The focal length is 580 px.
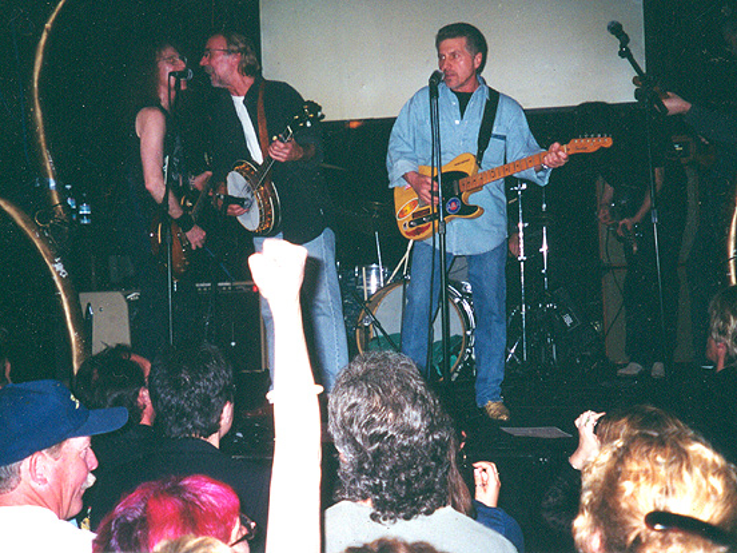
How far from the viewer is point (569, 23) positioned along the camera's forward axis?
4918mm

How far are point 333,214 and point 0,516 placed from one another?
275 cm

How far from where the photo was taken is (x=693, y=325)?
4.82m

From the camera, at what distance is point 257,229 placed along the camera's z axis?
12.5 feet

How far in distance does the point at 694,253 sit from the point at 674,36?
2274 millimetres

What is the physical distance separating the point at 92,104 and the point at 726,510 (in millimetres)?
5409

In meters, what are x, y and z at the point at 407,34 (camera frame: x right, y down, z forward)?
(0.35, -2.17, 5.18)

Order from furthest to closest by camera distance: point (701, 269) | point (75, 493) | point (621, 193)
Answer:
point (621, 193), point (701, 269), point (75, 493)

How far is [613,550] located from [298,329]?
2.13 ft

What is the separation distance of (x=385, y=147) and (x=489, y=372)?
4073 mm

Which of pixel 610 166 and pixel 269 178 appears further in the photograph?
pixel 610 166

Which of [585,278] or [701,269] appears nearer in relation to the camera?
[701,269]

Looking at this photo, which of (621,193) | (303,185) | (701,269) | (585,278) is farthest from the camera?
(585,278)

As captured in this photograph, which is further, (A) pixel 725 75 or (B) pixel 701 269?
(A) pixel 725 75

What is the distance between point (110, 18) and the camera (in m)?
4.97

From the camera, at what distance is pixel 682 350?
20.7 ft

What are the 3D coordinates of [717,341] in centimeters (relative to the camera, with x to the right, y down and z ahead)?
(146, 27, 241)

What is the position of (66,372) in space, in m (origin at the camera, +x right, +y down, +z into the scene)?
(-2.67, 0.84, 5.13)

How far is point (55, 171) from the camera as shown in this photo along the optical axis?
395 centimetres

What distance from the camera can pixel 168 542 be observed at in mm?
913

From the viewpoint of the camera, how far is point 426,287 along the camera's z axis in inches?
150

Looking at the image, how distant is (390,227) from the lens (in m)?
5.63

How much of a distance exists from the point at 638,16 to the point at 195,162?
4119 millimetres
